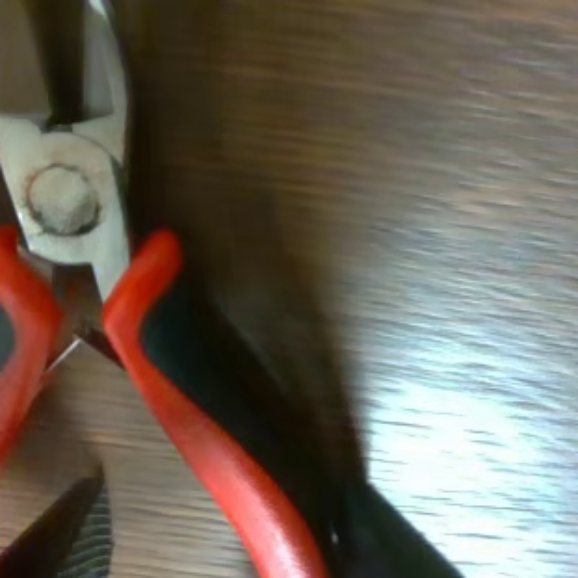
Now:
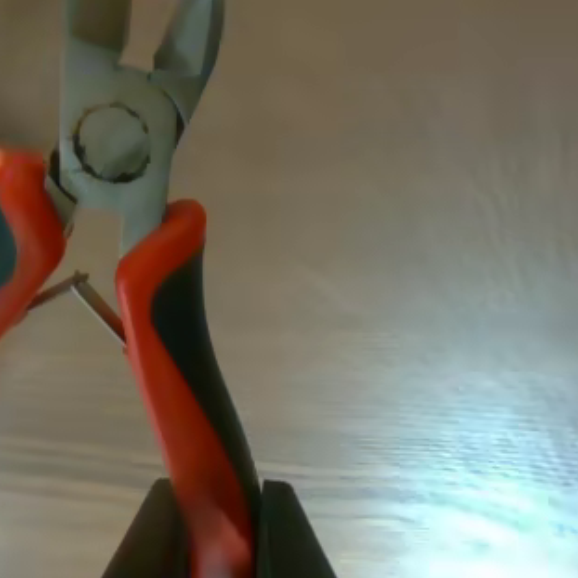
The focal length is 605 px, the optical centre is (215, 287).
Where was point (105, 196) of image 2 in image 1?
moved
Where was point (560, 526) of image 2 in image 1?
out of view
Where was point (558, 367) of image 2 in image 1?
out of view
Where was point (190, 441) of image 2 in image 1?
moved
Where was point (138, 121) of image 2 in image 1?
moved
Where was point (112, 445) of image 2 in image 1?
out of view
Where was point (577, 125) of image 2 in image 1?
out of view
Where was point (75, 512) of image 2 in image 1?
out of view
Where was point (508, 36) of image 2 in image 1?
out of view
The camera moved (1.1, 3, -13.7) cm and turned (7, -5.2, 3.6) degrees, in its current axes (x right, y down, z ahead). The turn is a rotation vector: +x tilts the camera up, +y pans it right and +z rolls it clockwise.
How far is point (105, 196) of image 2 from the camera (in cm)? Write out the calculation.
Match in image 1: it moved, so can't triangulate
Depth ≈ 8.2 cm
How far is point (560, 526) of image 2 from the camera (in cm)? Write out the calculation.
Match in image 1: out of view, so can't triangulate
Depth ≈ 23.9 cm
